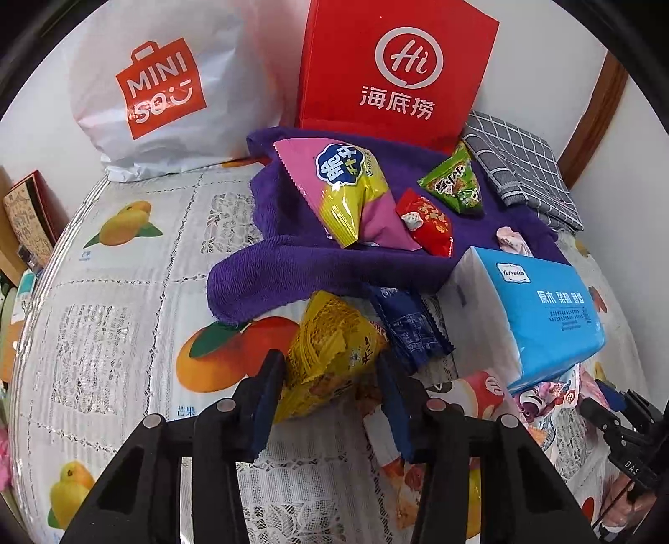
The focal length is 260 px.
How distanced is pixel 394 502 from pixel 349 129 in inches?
13.85

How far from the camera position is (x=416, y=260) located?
154mm

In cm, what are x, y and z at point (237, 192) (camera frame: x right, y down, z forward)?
(-8.7, -9.3, 22.0)

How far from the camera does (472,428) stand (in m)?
0.063

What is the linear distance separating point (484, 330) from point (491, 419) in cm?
5.6

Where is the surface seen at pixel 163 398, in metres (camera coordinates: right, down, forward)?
(-0.093, 0.060, 0.113)

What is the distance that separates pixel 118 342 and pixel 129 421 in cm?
5.3

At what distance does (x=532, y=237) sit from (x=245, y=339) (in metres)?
0.342

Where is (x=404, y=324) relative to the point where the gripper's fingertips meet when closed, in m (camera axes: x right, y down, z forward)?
(0.038, -0.017, -0.004)

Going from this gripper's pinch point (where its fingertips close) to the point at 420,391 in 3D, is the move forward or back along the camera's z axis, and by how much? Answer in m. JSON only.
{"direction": "back", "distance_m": 0.048}

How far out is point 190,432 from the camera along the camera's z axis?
0.207ft

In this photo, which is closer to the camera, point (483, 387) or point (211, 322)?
point (483, 387)

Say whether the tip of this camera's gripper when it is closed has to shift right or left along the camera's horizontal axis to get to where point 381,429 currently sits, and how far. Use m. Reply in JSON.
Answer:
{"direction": "right", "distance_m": 0.023}

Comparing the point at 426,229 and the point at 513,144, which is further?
the point at 513,144

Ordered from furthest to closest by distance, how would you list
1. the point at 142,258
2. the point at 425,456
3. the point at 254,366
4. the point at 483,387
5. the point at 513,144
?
the point at 513,144 > the point at 142,258 > the point at 254,366 > the point at 483,387 > the point at 425,456

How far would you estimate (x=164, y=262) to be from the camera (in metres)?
0.164

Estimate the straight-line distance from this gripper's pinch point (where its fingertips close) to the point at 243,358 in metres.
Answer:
0.049

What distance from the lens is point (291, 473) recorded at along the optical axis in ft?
0.342

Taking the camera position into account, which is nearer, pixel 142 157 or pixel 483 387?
pixel 483 387

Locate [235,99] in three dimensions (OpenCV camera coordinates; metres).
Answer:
(-0.095, -0.191, 0.192)

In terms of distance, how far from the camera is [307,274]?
5.62 inches

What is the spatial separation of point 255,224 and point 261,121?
0.152 meters

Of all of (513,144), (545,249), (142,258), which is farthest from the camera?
(513,144)

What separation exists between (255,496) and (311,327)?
93 millimetres

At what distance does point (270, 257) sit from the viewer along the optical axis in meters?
0.135

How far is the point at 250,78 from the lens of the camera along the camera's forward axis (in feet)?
0.603

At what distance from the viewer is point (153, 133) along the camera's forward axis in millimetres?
180
